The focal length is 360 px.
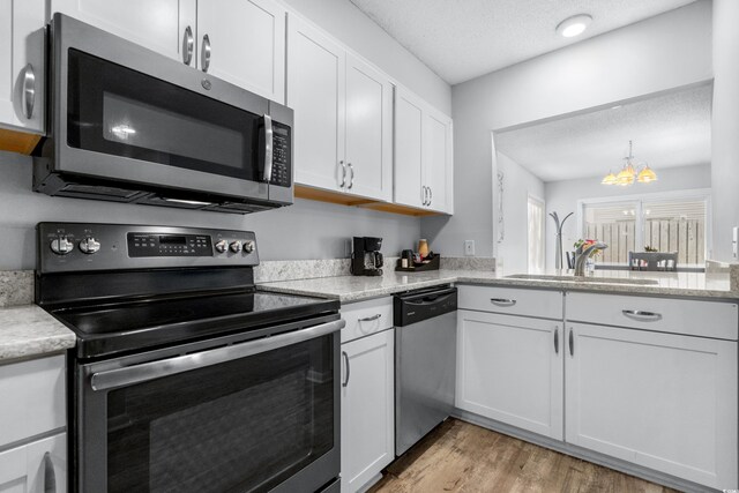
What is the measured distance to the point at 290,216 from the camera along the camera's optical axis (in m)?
1.93

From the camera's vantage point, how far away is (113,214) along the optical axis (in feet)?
4.29

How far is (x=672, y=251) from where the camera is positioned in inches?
176

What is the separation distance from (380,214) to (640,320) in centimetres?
159

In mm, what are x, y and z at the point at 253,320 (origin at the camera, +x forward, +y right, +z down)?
(1031, -333, 212)

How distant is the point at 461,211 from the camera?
2873mm

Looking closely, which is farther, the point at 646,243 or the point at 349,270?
the point at 646,243

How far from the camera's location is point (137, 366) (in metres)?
0.79

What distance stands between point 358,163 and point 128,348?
1.42 m

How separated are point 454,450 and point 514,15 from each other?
2508 millimetres

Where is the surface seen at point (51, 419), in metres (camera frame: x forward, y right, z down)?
(0.72, -0.64, 0.35)

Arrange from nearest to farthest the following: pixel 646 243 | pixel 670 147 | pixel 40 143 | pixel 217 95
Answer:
pixel 40 143
pixel 217 95
pixel 670 147
pixel 646 243

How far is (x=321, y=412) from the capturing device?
4.15 ft

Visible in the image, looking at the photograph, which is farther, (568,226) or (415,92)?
(568,226)

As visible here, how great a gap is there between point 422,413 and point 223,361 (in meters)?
1.23

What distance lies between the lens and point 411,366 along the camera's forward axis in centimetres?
175

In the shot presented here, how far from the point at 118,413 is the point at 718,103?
2.88 metres

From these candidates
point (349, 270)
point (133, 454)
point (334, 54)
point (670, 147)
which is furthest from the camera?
point (670, 147)

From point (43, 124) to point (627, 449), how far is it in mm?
2514

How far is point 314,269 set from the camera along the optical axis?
6.64 feet

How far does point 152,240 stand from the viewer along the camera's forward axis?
1321 mm

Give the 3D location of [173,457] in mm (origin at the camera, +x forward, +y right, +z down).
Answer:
(874, -475, 513)

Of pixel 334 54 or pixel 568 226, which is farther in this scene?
pixel 568 226
